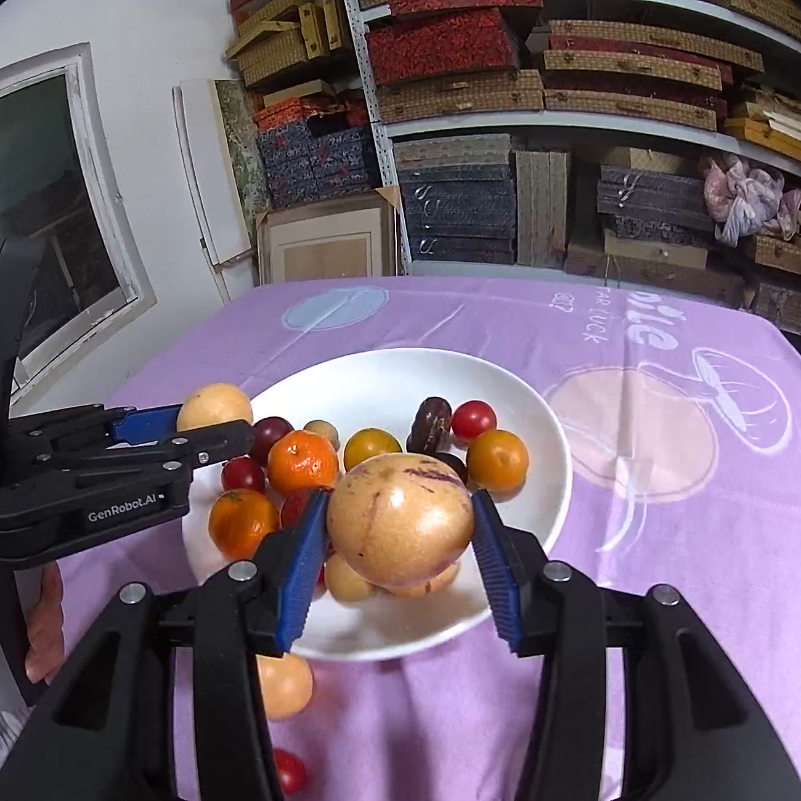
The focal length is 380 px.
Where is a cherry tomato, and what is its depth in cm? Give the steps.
Position in the image: (268, 429)
Edges: (251, 456), (281, 417)
Apparent size = sqrt((281 - 251)**2 + (456 - 417)**2) = 49 px
Physical size ~ 3.6 cm
Depth = focal length * physical size / apparent size = 380 * 3.6 / 49 = 27.9 cm
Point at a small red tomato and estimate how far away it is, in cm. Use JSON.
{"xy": [474, 418], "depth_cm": 25.3}
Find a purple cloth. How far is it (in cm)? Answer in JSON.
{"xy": [717, 479], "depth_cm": 20.4}
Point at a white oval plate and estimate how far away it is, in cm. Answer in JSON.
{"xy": [378, 387], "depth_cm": 32.8}
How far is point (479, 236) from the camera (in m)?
1.175
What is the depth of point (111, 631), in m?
0.047
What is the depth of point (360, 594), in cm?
17.8
